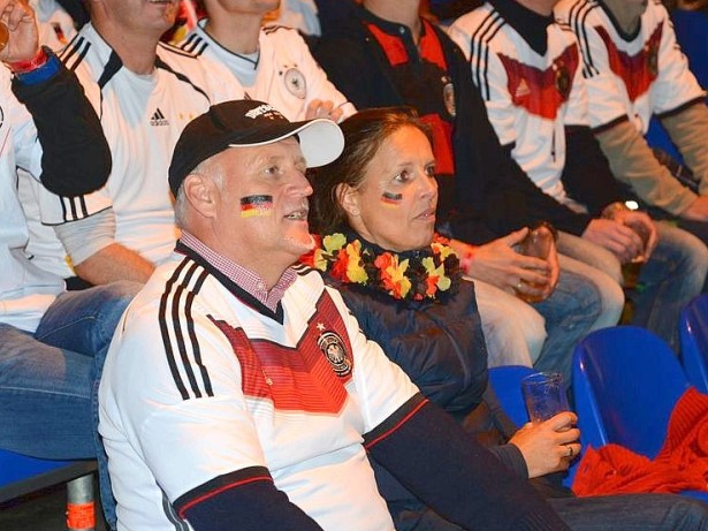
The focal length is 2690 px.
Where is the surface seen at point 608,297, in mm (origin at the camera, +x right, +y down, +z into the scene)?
(823, 104, 8710)

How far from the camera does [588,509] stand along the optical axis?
517 cm

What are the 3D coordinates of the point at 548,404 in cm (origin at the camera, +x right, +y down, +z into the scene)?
(40, 29, 556)

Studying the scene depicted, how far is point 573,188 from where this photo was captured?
1024 cm

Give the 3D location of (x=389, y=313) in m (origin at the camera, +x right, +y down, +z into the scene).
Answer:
(0.08, 0.10, 5.83)

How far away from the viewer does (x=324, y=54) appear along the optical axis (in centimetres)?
891

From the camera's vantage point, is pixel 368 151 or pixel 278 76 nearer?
pixel 368 151

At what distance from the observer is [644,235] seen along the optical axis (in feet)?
31.4

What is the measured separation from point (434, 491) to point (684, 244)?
16.0 ft

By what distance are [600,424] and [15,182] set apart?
5.10ft

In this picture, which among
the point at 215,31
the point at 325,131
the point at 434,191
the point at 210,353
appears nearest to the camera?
the point at 210,353

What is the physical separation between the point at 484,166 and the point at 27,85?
10.2 feet

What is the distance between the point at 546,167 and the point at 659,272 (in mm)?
562

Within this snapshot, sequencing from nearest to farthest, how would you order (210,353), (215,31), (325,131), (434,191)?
1. (210,353)
2. (325,131)
3. (434,191)
4. (215,31)

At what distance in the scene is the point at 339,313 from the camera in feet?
16.7

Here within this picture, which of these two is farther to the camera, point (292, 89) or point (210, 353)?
point (292, 89)

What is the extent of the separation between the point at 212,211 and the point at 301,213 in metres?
0.17

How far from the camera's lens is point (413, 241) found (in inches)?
243

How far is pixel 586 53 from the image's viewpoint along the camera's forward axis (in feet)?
34.4

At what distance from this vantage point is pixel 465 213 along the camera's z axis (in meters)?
9.01

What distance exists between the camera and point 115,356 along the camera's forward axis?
14.6ft

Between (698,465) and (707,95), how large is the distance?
18.3 feet

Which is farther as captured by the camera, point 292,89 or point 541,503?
point 292,89
